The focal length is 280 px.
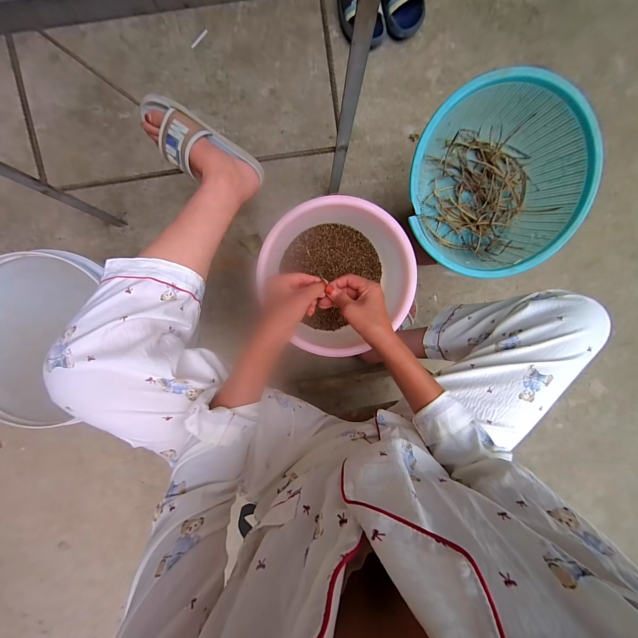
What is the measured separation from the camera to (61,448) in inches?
32.59

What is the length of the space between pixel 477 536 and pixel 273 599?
0.515ft

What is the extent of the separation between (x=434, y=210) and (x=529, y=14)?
70.2 centimetres

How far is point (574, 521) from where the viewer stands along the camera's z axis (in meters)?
0.25

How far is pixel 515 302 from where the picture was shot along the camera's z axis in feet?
1.69

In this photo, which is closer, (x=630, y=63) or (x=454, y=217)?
(x=454, y=217)

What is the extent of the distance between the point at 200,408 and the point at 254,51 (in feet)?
3.11

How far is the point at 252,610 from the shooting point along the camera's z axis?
0.617 ft

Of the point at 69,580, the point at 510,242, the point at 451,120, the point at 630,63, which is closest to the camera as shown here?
the point at 451,120

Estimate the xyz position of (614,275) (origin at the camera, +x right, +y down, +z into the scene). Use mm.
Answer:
(893, -131, 831)

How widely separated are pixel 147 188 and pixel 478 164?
0.84m

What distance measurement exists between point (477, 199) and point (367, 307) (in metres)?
0.39

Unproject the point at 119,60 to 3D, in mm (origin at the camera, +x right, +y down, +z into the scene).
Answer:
(-542, -702, 750)

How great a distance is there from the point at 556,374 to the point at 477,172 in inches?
16.41

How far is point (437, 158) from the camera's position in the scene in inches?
22.06

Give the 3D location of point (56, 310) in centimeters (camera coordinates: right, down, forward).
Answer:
(-54.6, -1.8, 57.4)

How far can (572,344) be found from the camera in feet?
1.42

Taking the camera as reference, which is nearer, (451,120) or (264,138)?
(451,120)

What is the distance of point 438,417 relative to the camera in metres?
0.38

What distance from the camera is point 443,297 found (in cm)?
84.3

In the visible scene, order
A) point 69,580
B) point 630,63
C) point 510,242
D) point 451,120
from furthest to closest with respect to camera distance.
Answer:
point 69,580, point 630,63, point 510,242, point 451,120

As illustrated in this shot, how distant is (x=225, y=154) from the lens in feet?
1.72

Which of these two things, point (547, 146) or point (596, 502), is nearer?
point (547, 146)
